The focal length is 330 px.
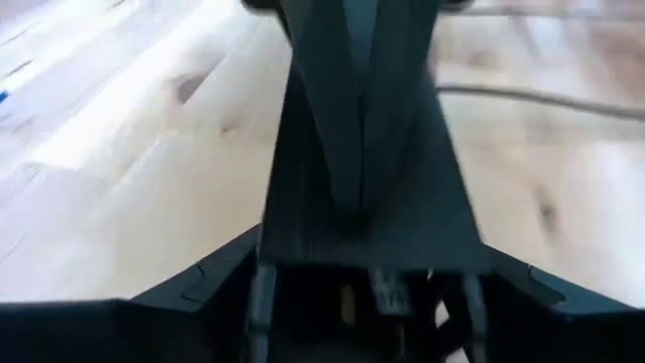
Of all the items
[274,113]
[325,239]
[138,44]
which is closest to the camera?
[325,239]

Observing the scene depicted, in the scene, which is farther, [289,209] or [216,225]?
[216,225]

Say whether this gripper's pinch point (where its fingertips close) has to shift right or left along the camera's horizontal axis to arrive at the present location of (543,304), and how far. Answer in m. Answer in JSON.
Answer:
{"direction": "right", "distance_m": 0.030}

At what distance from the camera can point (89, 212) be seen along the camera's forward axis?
0.142 m

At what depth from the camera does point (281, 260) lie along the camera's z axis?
3.14 inches

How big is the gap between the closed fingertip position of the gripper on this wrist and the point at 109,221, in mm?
109

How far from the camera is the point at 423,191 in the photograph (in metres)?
0.091

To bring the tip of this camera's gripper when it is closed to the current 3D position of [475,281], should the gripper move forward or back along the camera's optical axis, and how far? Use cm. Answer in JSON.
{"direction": "back", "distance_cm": 3.2}

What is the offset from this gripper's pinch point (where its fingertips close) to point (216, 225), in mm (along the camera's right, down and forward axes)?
(-59, -1, 36)

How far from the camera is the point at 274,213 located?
0.086m

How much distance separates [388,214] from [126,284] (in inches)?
4.24

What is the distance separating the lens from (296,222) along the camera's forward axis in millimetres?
86

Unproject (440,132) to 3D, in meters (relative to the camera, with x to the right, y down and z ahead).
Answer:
(0.036, -0.017, 0.103)

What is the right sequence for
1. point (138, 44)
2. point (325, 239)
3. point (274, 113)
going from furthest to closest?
point (138, 44), point (274, 113), point (325, 239)

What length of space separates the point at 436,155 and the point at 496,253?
3.2 centimetres

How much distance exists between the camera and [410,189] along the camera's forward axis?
0.091m

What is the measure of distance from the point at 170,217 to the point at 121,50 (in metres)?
0.162

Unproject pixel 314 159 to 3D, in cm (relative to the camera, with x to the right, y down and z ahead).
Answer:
(-0.3, -0.7, 9.5)

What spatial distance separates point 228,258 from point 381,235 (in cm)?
3.9

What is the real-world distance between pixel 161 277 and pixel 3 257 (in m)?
0.062

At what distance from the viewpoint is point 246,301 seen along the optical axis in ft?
0.261

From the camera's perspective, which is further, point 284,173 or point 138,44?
point 138,44

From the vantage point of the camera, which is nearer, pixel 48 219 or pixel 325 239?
pixel 325 239

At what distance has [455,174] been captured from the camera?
0.308ft

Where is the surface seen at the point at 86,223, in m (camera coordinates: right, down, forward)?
(-0.104, 0.017, 0.140)

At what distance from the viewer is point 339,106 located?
3.11 inches

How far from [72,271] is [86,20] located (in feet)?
0.763
